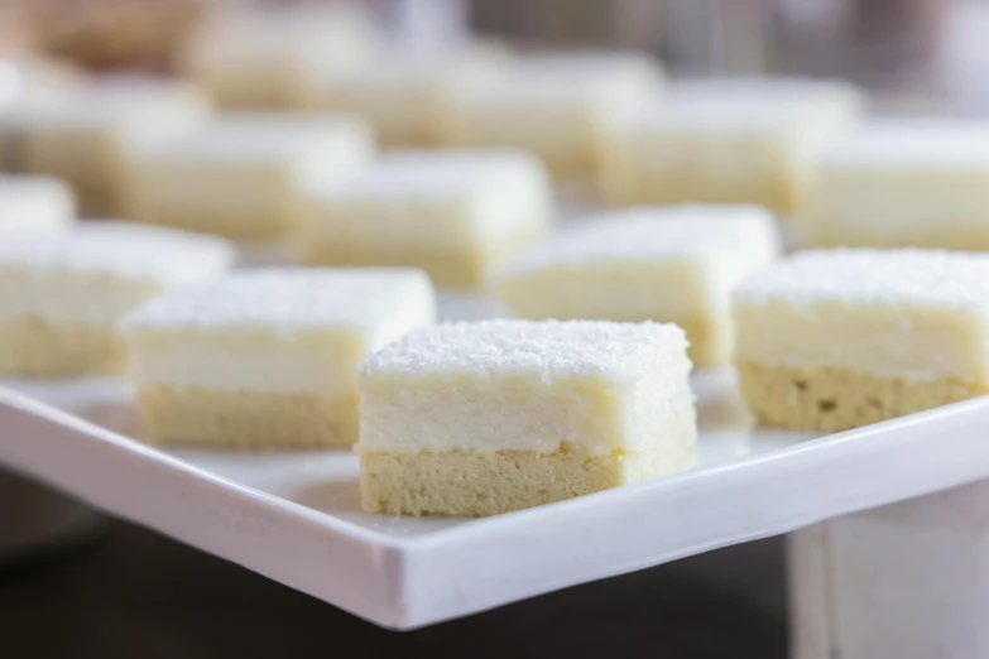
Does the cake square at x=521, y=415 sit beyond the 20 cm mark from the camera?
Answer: Yep.
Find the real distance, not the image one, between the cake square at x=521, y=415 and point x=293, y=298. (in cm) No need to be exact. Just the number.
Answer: 8
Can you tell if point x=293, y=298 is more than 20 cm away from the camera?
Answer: Yep.
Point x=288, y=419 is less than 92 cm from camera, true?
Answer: Yep.
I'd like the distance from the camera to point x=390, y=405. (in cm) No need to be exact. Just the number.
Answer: 34
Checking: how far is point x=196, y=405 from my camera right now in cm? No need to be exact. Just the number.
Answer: 39
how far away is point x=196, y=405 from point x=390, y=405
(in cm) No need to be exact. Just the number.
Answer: 6
